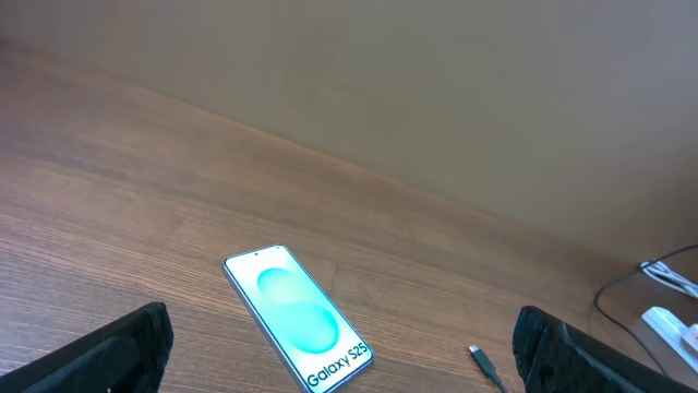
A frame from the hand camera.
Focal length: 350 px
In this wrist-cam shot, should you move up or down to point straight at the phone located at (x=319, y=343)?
down

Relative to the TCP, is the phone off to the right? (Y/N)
N

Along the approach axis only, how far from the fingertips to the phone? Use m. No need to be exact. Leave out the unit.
0.14

